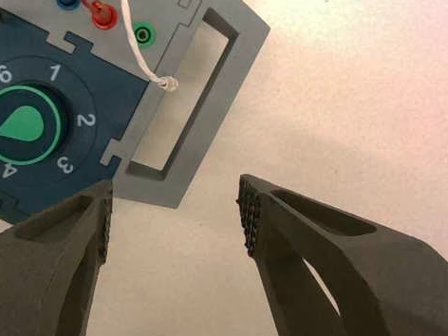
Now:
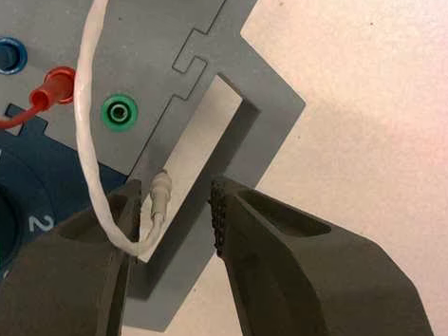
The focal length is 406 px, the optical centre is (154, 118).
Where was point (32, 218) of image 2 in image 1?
[80, 116]
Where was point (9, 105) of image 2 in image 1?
[67, 33]
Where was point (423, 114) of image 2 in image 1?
[375, 70]
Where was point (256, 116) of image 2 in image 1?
[236, 38]
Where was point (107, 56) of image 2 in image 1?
out of view
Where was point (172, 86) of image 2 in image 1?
[178, 17]
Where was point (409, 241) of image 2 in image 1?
[376, 178]
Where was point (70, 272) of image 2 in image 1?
on the gripper
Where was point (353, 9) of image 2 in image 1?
out of view
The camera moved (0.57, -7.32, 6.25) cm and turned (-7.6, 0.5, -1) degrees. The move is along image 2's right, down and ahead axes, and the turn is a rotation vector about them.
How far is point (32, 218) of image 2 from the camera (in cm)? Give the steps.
Match in image 1: (80, 116)
Lens distortion: small
Without the rotation = (80, 116) rotated by (7.6, -0.5, 1) degrees = (76, 60)
Parallax in y = 60 - 218 = -158 px
Pixels from centre = 60 - 118 = -58 px
Depth = (focal length * move down - pixels from centre * move ahead) / parallax = (406 * (-7.32) - (-58) * 6.25) / (-158) = (-2971.92 - (-362.5)) / (-158) = -2609.42 / (-158) = 16.5 cm
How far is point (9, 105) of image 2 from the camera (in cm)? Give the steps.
Match in image 1: (67, 33)
Lens distortion: small
Without the rotation = (67, 33) rotated by (7.6, -0.5, 1) degrees = (62, -27)
Parallax in y = -27 - 105 = -132 px
Pixels from centre = -27 - 118 = -145 px
Depth = (focal length * move down - pixels from centre * move ahead) / parallax = (406 * (-7.32) - (-145) * 6.25) / (-132) = (-2971.92 - (-906.25)) / (-132) = -2065.67 / (-132) = 15.6 cm
